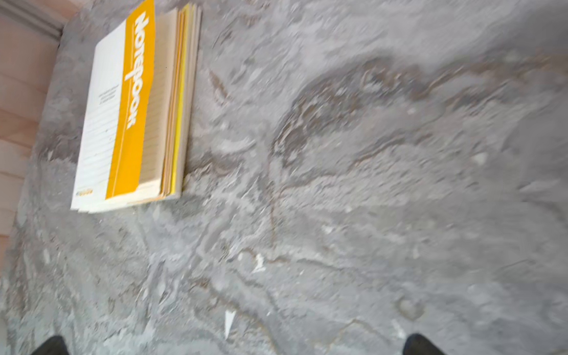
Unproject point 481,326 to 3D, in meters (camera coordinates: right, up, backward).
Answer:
(0.094, -0.068, -0.186)

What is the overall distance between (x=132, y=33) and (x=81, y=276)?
28.8 centimetres

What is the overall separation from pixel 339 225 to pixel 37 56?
0.790 meters

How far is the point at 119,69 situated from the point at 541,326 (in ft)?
1.378

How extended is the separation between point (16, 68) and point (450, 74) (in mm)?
812

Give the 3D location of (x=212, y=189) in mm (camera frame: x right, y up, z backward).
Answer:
(-69, -10, -312)

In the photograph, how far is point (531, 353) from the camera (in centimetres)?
17.5

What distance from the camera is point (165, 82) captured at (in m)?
0.346

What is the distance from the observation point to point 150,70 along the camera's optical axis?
1.129 feet

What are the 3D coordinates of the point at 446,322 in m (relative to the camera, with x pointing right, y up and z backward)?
(0.082, -0.069, -0.194)

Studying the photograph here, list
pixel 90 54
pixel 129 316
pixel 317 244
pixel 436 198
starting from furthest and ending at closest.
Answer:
pixel 90 54 > pixel 129 316 > pixel 317 244 > pixel 436 198

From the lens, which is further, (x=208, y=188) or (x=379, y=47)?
(x=208, y=188)

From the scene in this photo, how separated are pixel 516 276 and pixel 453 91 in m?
0.098

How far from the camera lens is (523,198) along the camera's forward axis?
188 millimetres

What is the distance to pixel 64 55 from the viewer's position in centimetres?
64.9

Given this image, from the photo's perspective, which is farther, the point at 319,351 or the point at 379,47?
the point at 379,47

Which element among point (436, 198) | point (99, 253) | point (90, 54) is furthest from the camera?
point (90, 54)

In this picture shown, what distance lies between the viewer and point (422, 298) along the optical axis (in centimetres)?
20.2

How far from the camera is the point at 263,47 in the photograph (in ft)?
1.040

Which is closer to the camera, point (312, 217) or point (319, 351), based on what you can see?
point (319, 351)

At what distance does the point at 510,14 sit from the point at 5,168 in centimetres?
81.3

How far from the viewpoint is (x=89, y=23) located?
60.5 centimetres

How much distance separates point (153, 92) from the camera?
347 mm
